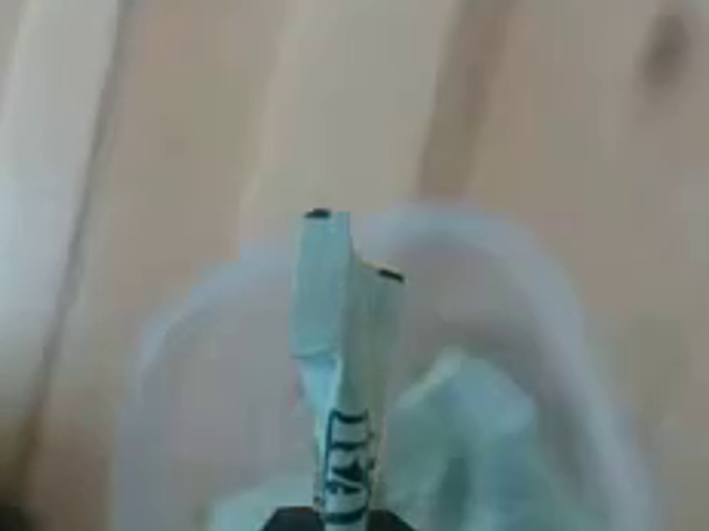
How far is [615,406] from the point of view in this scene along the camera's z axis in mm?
207

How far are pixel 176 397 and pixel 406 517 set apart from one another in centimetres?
7.2

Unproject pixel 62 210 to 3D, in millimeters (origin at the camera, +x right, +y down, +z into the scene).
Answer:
(-81, -15, 272)

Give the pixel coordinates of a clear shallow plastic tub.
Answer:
(179,400)

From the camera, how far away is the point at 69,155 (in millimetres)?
275

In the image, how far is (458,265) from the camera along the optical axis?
226 mm

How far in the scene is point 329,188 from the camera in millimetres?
242

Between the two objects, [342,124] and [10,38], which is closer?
[342,124]

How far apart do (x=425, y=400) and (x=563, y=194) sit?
5.3 cm

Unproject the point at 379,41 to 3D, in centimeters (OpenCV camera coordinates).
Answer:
(0.5, -5.3, 24.6)

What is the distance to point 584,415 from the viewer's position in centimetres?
20.9

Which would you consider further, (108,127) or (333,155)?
(108,127)

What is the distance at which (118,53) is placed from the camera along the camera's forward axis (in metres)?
0.275

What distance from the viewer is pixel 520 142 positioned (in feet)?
0.745

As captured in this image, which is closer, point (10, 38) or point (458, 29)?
point (458, 29)

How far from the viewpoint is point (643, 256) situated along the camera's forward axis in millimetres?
212

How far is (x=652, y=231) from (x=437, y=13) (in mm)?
72

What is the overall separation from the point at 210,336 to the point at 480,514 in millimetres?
84
